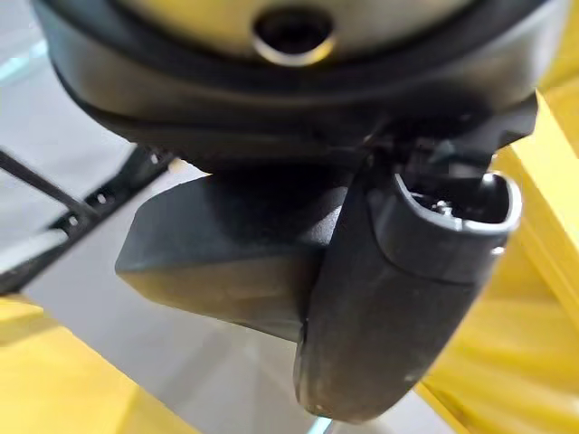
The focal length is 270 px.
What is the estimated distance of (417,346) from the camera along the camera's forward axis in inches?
2.41

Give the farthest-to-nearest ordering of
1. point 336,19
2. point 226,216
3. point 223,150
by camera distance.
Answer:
point 226,216 > point 223,150 > point 336,19

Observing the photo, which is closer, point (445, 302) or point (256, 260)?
point (445, 302)

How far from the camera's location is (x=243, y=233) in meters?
0.079

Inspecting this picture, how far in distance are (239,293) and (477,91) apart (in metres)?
0.077

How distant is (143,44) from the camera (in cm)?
4.2

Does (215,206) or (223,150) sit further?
(215,206)

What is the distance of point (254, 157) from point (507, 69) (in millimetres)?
50

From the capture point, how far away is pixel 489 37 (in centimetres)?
3.8

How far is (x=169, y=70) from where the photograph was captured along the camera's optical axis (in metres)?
0.044

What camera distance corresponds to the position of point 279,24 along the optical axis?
0.128 feet

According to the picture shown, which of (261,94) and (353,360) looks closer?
(261,94)

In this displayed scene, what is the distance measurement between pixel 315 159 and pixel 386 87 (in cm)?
2.5

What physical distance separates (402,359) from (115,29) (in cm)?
8.2

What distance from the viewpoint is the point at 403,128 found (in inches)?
2.03

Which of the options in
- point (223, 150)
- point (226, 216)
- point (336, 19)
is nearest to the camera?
point (336, 19)

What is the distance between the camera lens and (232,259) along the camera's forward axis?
3.10 inches

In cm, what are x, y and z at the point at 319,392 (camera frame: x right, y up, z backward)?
(0.5, -4.6, -7.6)

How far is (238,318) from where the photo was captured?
9.6 centimetres

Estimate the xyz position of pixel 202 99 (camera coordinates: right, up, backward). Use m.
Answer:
(-0.017, 0.022, -0.048)

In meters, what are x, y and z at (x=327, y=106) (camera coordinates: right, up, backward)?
(0.004, 0.021, -0.046)

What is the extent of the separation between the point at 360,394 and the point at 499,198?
0.058 meters

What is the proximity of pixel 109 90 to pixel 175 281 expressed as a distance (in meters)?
0.061
